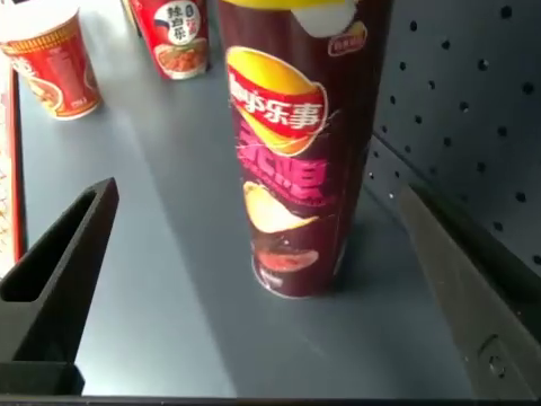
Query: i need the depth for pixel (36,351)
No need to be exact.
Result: 67 mm
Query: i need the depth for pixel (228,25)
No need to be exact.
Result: 132 mm
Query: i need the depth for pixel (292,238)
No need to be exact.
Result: 214 mm
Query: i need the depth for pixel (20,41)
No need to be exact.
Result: 327 mm
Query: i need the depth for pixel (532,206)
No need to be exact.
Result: 202 mm
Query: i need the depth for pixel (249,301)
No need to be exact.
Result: 275 mm
